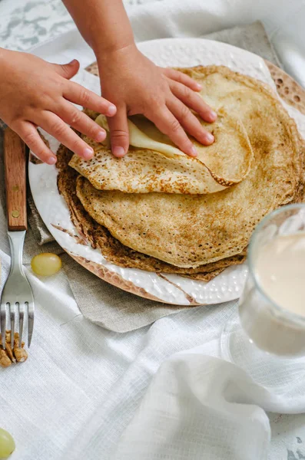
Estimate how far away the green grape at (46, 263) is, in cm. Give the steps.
Edge pixels: (30, 265), (61, 265)
Actual size: about 2.6 cm
Apparent size = 61 - 30 = 31 px
Focal length: about 850 px
Depth = focal length * actual size / apparent size = 850 * 2.6 / 31 = 71.3 cm
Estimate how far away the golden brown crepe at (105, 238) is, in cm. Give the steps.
Edge pixels: (56, 152), (243, 262)
Actual size: about 18.1 cm
Apparent size = sqrt((243 - 56)^2 + (262 - 152)^2) = 217 px
Depth = focal length * actual size / apparent size = 850 * 18.1 / 217 = 70.9 cm
